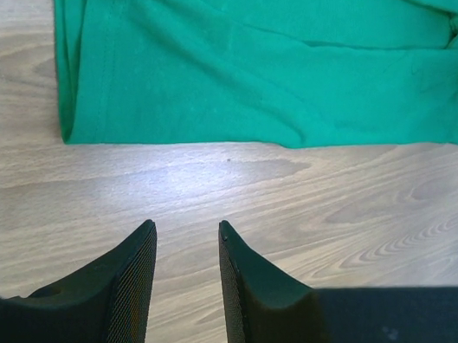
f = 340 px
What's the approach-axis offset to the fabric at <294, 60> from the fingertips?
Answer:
The approach depth from the fingertips to the fabric at <294, 60> is about 15.8 cm.
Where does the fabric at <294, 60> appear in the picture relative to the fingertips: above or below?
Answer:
In the picture, the fabric at <294, 60> is above the fingertips.
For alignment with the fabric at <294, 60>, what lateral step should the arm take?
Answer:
The left/right gap between the gripper fingers and the fabric at <294, 60> measures 8.0 cm right.
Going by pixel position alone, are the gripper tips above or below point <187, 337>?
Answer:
In the picture, the gripper tips are above point <187, 337>.
